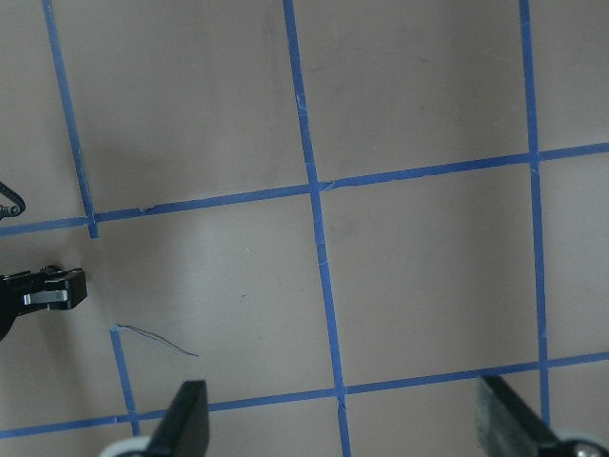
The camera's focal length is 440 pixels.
So is point (x=272, y=395) further from the camera than 0.3 meters, would you say? True or false?
True

Distance, point (x=293, y=42) to point (x=131, y=298)? Round it.
About 0.33 meters.

What's the distance from my viewpoint to point (x=25, y=183)? Round it.
About 0.48 meters from the camera.

